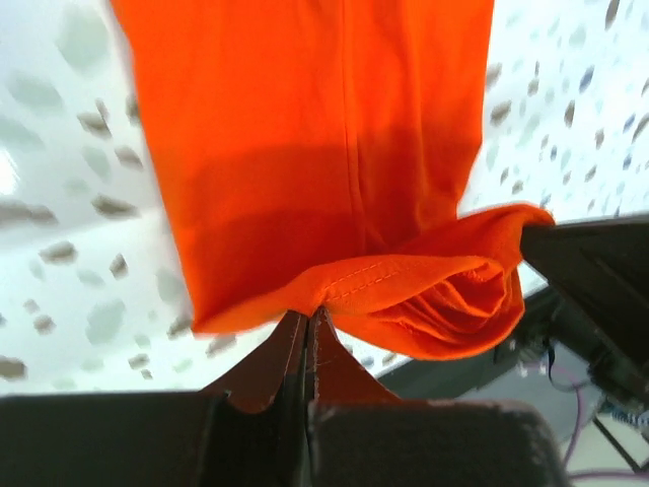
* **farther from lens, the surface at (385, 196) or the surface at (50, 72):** surface at (385, 196)
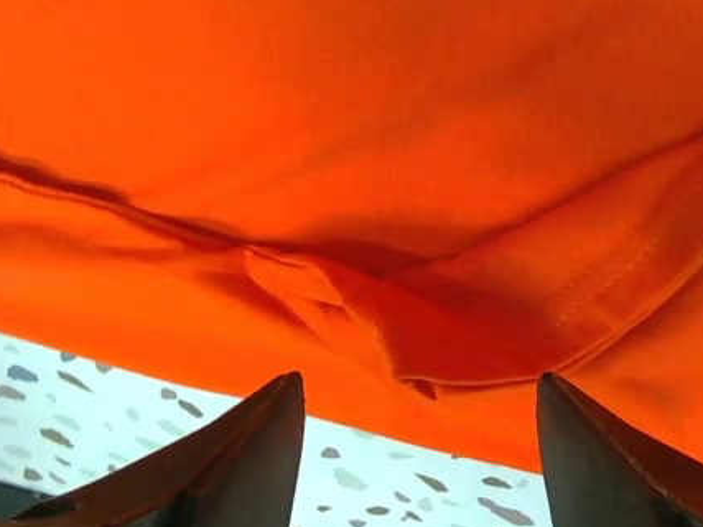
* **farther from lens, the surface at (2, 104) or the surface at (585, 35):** surface at (2, 104)
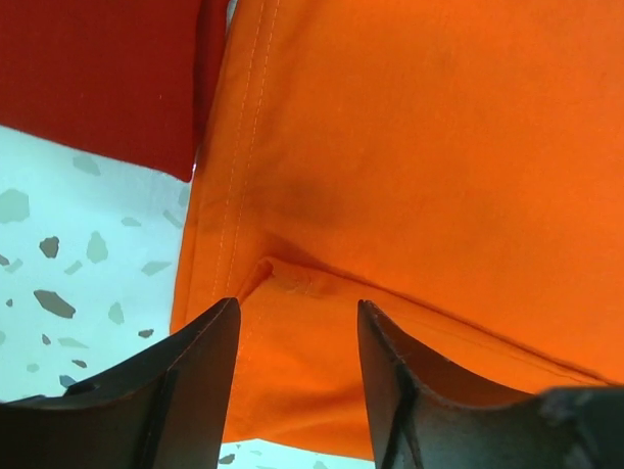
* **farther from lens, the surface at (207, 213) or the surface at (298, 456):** surface at (298, 456)
